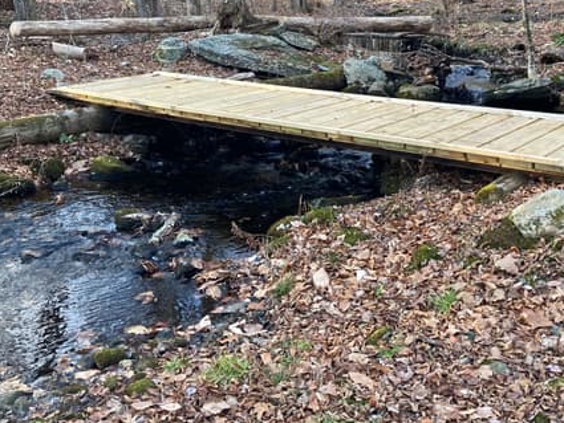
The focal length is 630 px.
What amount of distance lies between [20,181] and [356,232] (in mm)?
4769

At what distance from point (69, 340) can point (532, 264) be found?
3772 millimetres

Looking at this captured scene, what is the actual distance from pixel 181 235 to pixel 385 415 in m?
4.12

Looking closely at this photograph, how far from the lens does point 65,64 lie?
12161 millimetres

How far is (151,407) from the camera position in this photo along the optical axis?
13.8 feet

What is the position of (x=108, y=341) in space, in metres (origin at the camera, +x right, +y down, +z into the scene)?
(-1.41, 1.05, 5.41)

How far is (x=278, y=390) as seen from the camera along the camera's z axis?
4124 mm

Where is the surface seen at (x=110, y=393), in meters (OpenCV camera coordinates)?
(-1.16, 1.23, 4.55)

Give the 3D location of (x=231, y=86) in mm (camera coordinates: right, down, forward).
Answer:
(-817, -2037, 10289)

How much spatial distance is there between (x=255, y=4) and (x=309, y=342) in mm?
17088

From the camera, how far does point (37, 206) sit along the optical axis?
819cm

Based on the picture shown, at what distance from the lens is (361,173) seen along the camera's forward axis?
30.4ft

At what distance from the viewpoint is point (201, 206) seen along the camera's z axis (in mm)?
8297

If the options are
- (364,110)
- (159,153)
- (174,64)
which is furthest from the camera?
(174,64)

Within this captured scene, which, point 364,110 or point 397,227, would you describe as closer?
point 397,227

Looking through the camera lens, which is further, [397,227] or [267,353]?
[397,227]

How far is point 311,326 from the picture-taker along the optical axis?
498 cm

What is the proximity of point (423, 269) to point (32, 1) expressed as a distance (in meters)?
11.3

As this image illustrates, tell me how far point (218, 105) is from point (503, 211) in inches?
184

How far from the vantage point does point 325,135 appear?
755 cm

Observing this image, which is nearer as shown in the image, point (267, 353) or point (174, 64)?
point (267, 353)

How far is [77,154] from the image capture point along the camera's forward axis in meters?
9.62

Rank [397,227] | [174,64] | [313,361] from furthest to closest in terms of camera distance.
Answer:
[174,64] → [397,227] → [313,361]
